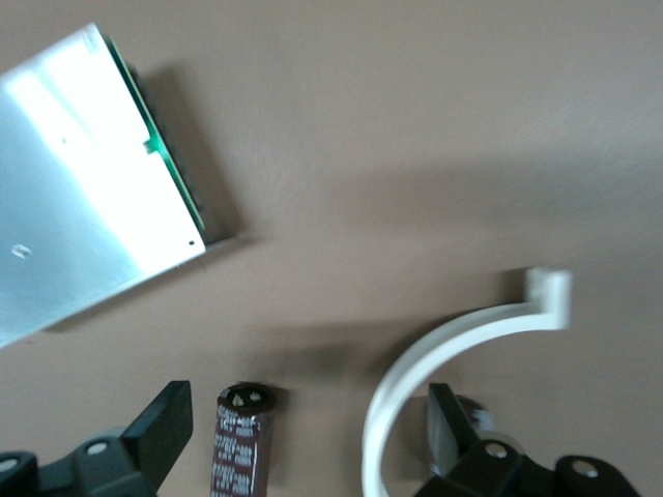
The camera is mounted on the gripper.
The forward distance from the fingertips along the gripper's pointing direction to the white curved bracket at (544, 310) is seventeen millimetres.
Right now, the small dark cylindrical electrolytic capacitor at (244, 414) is forty-six millimetres from the gripper tips.
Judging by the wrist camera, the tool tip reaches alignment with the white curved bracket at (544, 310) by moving up.
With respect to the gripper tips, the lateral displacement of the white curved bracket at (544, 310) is one hundred four millimetres to the right.
